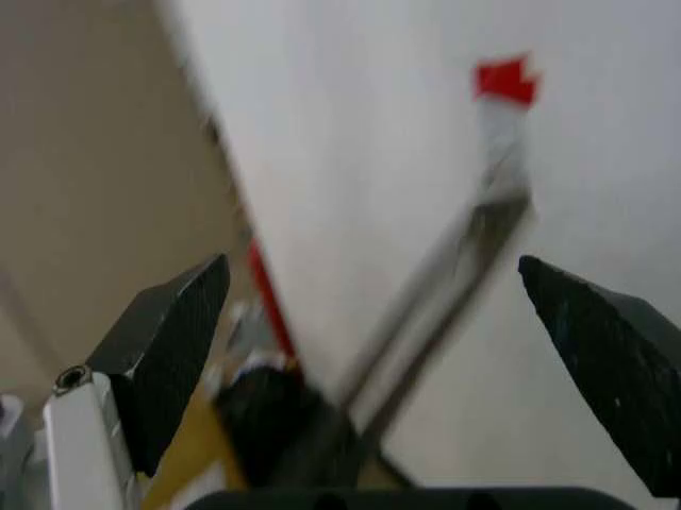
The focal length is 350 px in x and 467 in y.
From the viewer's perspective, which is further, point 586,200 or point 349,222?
point 349,222

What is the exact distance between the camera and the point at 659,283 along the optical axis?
0.262 metres

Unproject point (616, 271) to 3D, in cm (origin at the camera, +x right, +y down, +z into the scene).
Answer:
(23.2, 0.9, 28.1)

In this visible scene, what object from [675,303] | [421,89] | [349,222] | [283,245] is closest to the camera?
[675,303]

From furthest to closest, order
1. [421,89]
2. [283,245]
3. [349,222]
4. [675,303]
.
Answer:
1. [283,245]
2. [349,222]
3. [421,89]
4. [675,303]

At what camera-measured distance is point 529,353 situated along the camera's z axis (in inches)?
14.89

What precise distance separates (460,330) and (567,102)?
24.8 centimetres

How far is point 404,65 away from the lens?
1.198 feet

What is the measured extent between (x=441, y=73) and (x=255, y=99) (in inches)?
16.08

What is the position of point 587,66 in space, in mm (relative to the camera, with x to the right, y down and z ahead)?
(182, -104, 246)

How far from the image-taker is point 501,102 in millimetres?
303

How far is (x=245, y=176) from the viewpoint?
32.32 inches

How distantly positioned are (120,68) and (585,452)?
98.62 inches

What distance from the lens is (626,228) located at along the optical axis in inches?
10.44

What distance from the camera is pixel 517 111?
295mm

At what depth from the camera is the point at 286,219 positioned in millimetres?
729

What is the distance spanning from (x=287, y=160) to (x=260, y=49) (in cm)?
14.7

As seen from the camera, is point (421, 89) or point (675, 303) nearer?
point (675, 303)

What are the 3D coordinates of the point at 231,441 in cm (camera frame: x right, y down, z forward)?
(-28.5, 37.5, 93.6)

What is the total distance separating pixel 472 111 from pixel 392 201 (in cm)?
15.2

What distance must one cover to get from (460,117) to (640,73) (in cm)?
13.8

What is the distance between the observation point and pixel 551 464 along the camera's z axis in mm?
411
